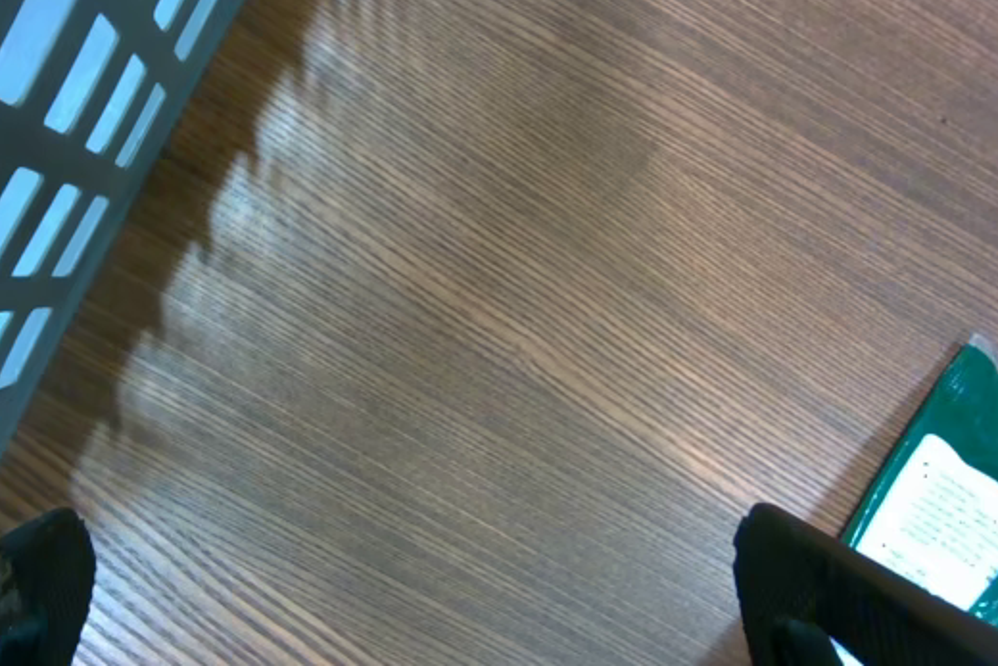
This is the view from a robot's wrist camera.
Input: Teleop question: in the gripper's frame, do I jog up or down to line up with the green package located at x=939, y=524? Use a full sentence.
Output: To aim directly at the green package located at x=939, y=524, the end effector must shift, in its own frame, down.
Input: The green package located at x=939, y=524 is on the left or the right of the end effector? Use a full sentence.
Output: To grasp the green package located at x=939, y=524, the jaws have to slide right.
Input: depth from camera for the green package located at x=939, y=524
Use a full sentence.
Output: The camera sees the green package located at x=939, y=524 at a depth of 248 mm.
